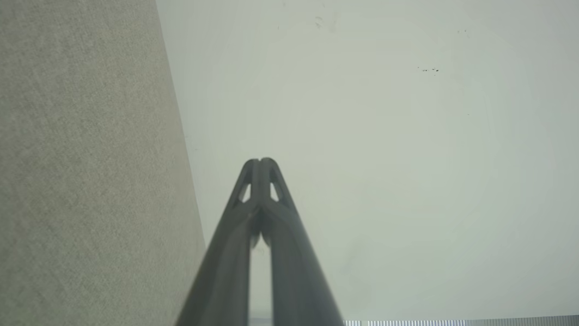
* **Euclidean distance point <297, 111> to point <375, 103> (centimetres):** 18
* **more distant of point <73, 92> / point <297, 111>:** point <297, 111>
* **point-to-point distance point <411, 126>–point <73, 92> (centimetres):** 66
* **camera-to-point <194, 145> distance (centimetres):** 67
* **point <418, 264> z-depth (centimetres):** 93
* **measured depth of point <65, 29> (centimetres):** 16
